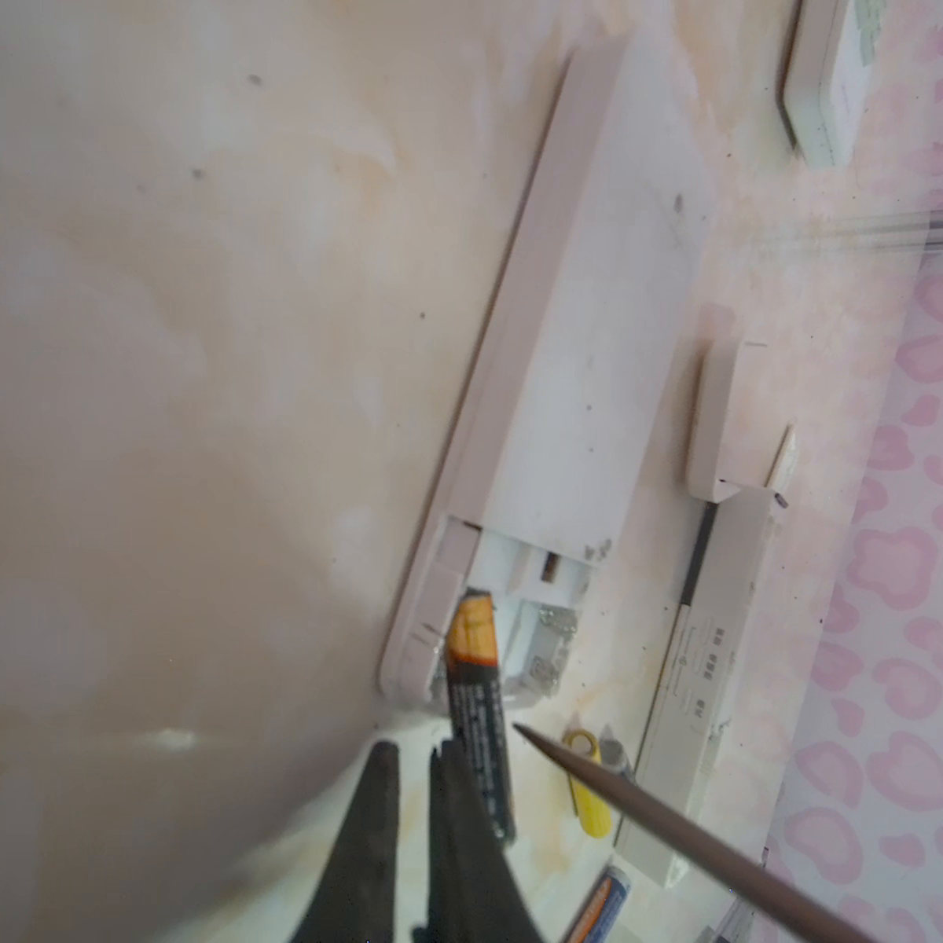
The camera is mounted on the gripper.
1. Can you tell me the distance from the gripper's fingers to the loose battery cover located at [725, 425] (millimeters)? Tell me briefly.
152 millimeters from the fingertips.
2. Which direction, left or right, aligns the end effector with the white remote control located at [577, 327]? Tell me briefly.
Right!
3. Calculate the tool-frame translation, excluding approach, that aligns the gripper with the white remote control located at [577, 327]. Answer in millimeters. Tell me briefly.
The gripper should go 32 millimeters right and 66 millimeters up.
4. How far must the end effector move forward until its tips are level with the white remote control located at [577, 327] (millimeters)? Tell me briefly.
37 millimeters along the approach axis.
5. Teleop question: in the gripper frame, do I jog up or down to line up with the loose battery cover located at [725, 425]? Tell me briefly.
It's up.
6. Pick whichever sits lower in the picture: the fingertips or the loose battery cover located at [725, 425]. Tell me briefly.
The fingertips are lower in the picture.
